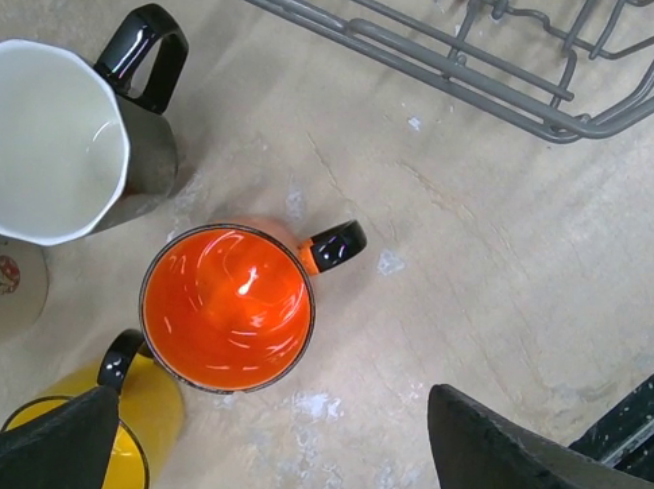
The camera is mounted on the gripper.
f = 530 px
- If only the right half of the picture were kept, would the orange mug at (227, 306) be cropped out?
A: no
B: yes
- B: yes
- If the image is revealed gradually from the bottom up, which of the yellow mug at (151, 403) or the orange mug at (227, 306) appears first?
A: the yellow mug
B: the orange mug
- A: the yellow mug
